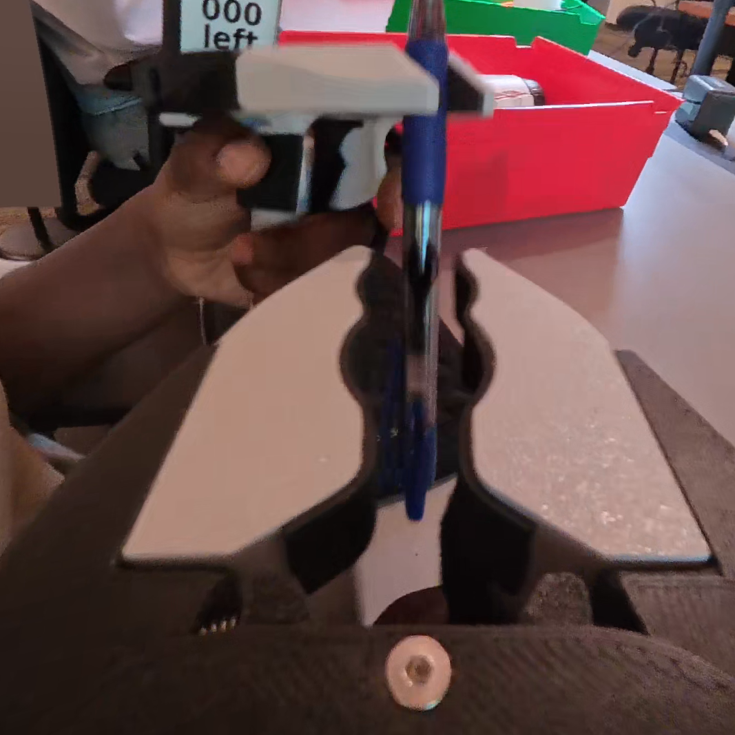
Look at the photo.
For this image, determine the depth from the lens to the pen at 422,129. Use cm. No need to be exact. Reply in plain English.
12 centimeters from the camera.
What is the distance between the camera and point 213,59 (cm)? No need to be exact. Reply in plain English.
Depth: 14 centimeters.
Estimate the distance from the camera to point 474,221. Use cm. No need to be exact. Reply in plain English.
Around 43 centimeters.
